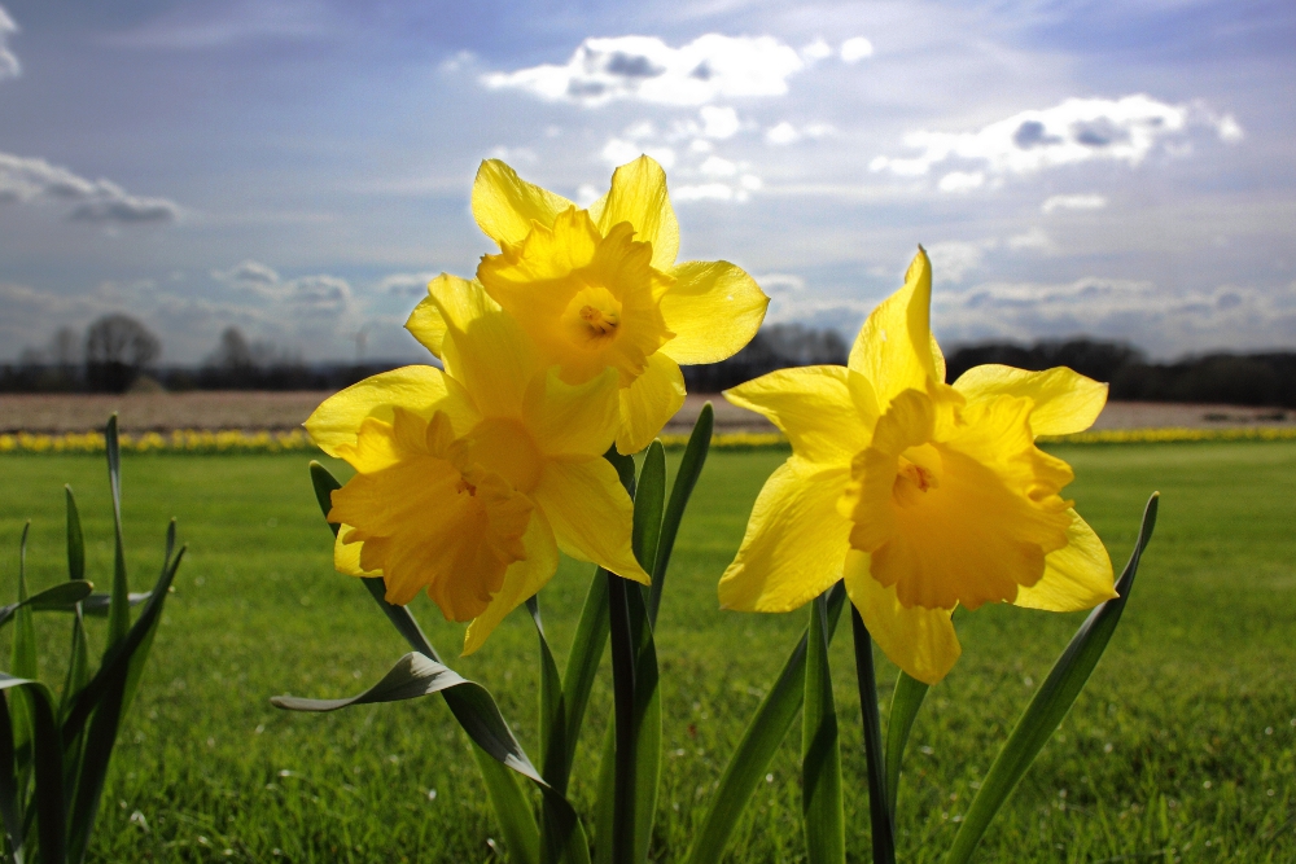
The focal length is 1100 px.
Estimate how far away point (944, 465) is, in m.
0.26
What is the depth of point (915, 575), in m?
0.25
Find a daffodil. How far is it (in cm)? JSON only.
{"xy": [918, 490], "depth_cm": 26.3}
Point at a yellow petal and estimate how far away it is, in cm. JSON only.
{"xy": [382, 400], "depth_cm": 26.9}
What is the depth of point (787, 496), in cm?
25.7
